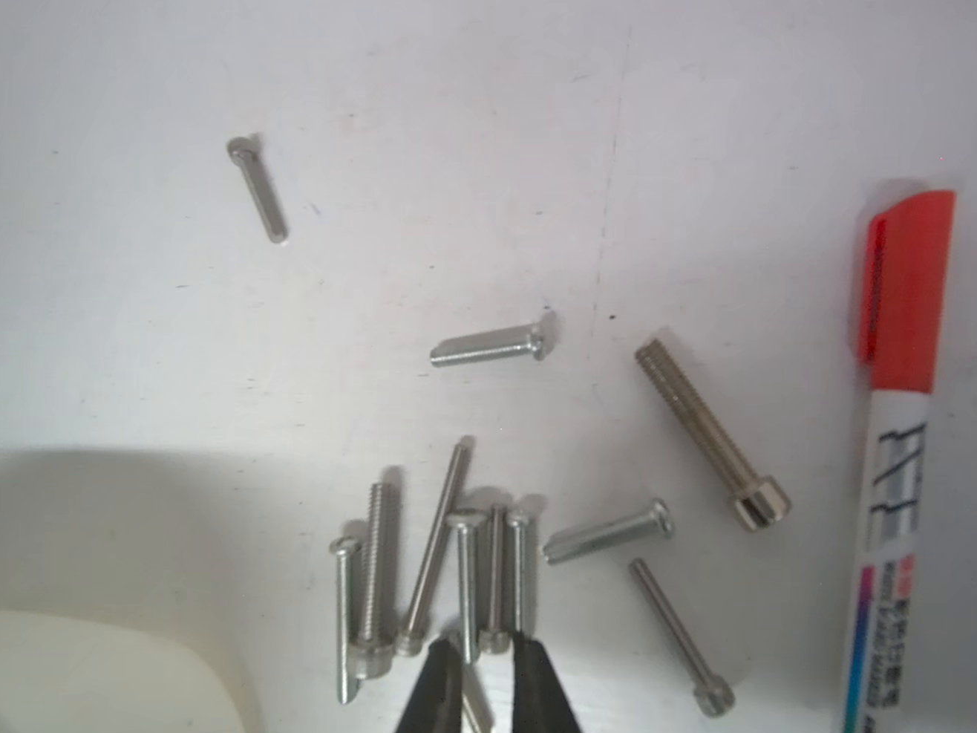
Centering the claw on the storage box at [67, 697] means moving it 94 mm to the left and 24 mm down.
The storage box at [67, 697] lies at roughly 115 mm from the camera.
